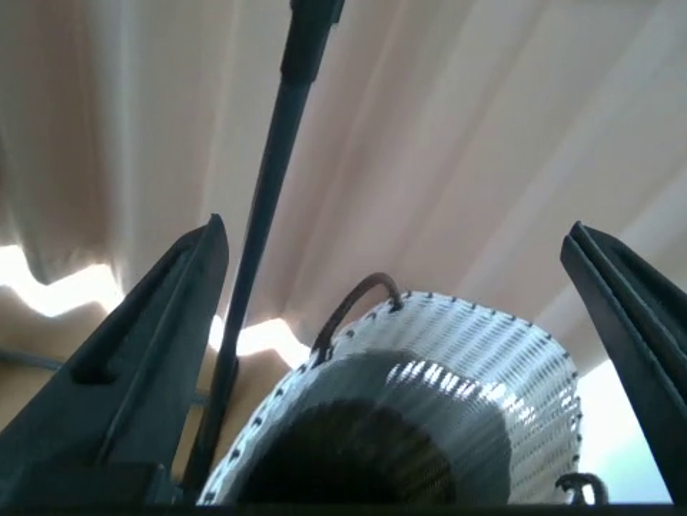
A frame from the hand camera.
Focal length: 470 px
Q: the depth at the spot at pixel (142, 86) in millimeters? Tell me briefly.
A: 561 millimetres from the camera.
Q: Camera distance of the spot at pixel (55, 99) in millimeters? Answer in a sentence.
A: It's about 575 millimetres away.
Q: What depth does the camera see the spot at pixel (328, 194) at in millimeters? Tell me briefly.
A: 717 millimetres or so.
